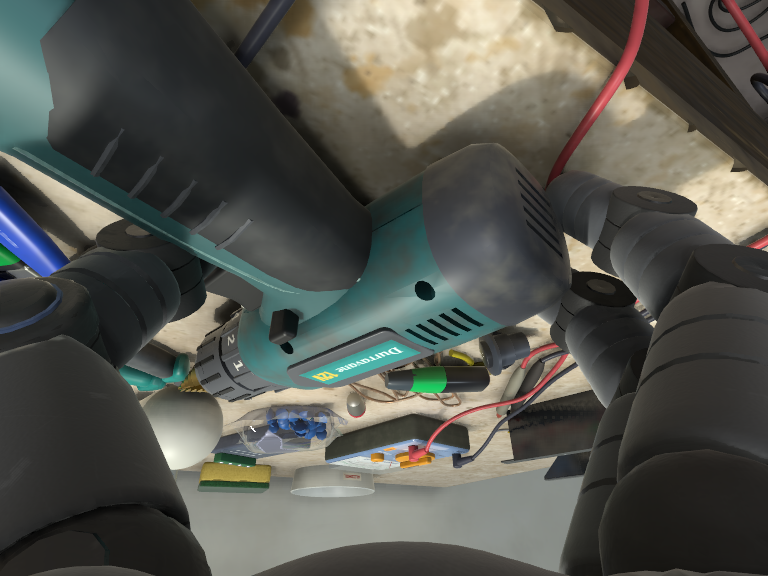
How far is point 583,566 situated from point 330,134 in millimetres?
125

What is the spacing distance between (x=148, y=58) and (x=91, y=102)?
0.012 m

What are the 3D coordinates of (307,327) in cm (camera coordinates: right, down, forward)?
(-2.7, 1.4, 15.0)

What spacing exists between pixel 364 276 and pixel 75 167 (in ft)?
0.247

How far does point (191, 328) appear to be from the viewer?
25.0 cm

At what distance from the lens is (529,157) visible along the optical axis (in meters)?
0.146

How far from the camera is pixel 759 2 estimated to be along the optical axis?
694mm

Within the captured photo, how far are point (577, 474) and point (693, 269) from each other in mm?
465

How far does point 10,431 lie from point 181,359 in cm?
23.1

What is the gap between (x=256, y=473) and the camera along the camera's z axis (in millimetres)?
617

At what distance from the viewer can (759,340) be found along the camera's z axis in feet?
0.204

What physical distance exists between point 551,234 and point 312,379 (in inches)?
4.13

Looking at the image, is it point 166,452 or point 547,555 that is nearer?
point 166,452

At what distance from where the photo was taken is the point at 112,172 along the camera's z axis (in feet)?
0.288

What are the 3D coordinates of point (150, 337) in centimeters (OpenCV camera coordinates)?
(-6.0, 1.3, 11.0)

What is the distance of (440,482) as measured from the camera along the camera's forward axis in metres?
0.824

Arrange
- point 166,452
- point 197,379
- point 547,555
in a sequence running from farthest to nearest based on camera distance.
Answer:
point 547,555 → point 166,452 → point 197,379

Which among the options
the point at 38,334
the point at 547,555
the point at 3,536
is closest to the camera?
the point at 3,536

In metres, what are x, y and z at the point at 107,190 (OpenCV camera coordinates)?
(-0.060, -0.021, 0.094)

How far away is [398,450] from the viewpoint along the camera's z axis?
1.382 feet

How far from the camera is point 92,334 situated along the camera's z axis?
8.9 centimetres

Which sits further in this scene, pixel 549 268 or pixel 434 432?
pixel 434 432

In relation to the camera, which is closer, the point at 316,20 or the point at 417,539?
the point at 316,20
